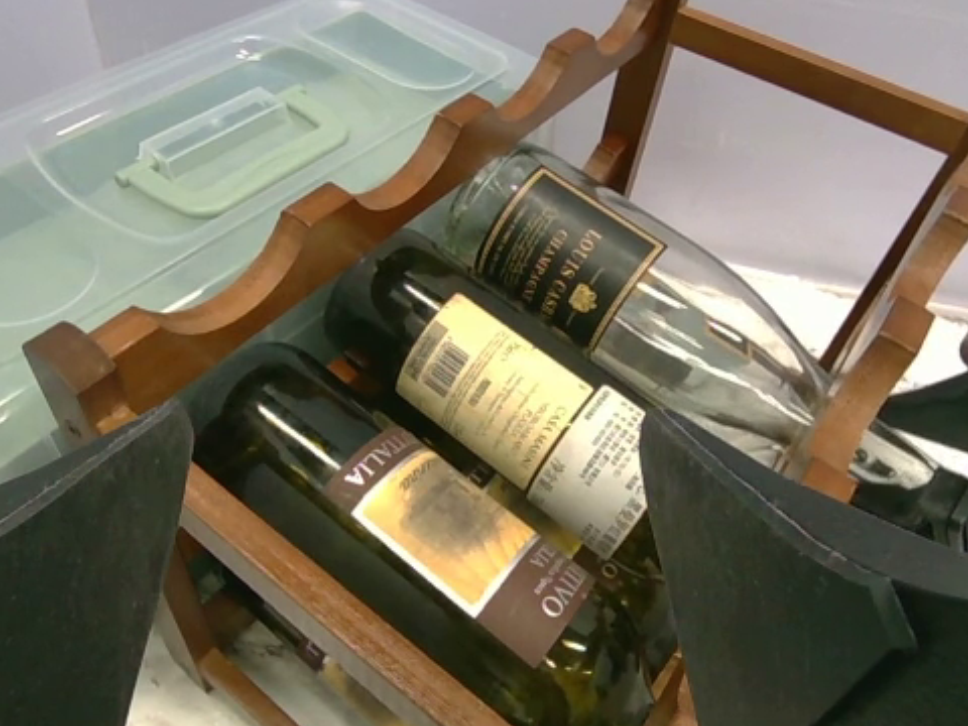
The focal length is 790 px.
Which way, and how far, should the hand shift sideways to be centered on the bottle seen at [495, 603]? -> 2.3 centimetres to the right.
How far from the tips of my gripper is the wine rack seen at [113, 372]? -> 14.1 centimetres.
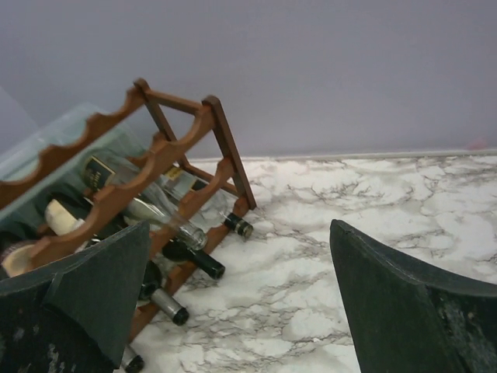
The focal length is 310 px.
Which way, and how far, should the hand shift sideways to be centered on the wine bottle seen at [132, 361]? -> 17.5 centimetres to the left.
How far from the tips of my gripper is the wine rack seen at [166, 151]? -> 30.5 centimetres.
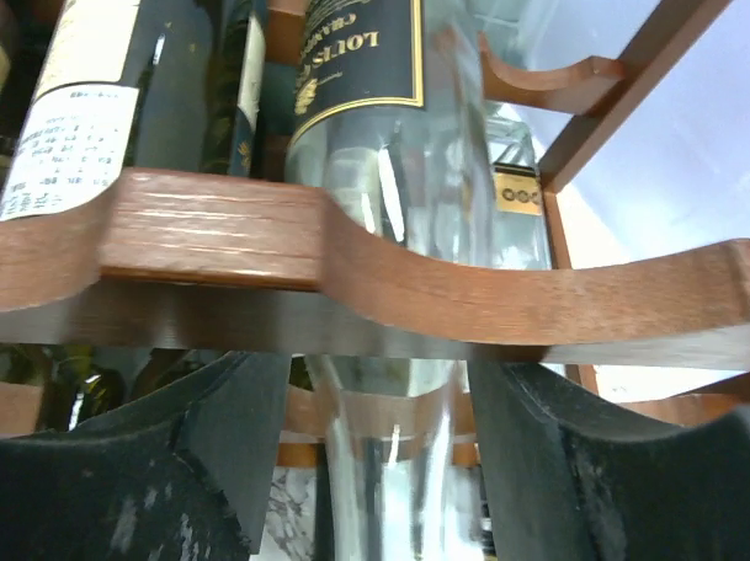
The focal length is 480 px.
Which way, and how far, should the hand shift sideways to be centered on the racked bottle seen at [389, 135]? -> 0.4 centimetres to the right.
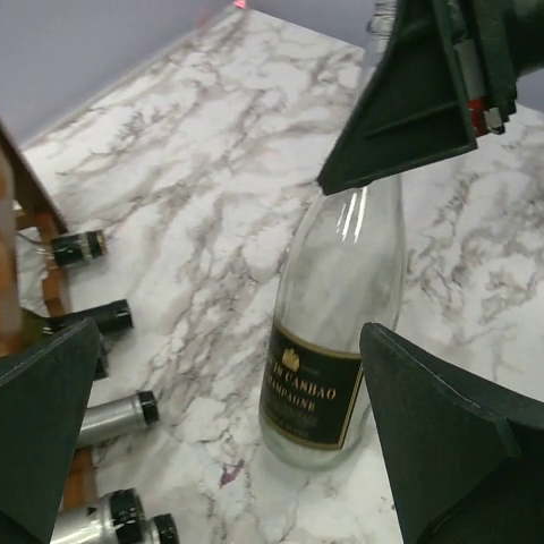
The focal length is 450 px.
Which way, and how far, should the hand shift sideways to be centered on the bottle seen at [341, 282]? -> 6.4 centimetres to the right.
